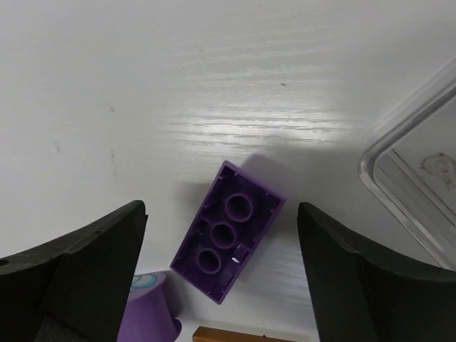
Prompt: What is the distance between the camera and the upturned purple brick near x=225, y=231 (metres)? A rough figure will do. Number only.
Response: 0.15

